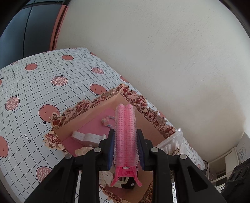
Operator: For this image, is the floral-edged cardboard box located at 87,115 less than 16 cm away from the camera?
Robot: No
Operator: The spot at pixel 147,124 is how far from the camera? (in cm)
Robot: 29.5 cm
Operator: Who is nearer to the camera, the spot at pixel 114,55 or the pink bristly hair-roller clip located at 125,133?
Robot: The pink bristly hair-roller clip located at 125,133
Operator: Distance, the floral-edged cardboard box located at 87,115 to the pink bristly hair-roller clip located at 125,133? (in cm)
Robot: 15.3 cm
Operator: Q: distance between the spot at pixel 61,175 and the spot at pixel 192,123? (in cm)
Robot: 63.1 cm
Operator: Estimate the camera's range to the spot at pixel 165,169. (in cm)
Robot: 5.1 cm
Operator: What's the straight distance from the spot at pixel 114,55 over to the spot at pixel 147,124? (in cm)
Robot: 50.2 cm
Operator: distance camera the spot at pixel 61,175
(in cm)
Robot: 4.6 cm
